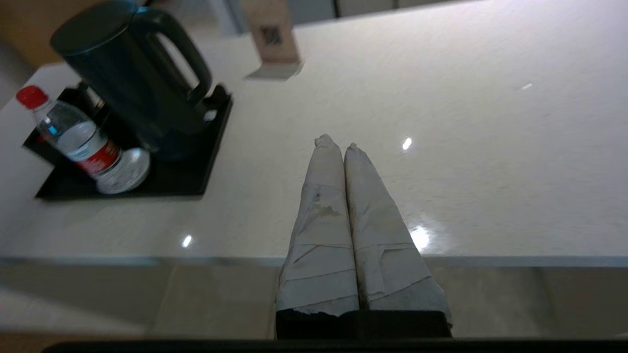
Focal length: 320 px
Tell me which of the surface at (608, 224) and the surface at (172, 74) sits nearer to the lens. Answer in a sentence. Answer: In this photo, of the surface at (608, 224) and the surface at (172, 74), the one closer to the camera is the surface at (608, 224).
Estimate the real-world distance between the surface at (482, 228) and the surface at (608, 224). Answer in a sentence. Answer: Taking depth into account, the surface at (482, 228) and the surface at (608, 224) are 135 millimeters apart.
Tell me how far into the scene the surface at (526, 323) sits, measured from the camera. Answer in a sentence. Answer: Along the camera's viewing axis, the surface at (526, 323) is 1037 millimeters out.
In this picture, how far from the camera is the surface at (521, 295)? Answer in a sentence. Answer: The camera is separated from the surface at (521, 295) by 1086 millimeters.
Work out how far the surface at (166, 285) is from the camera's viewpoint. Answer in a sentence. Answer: From where the picture was taken, the surface at (166, 285) is about 1295 millimeters away.
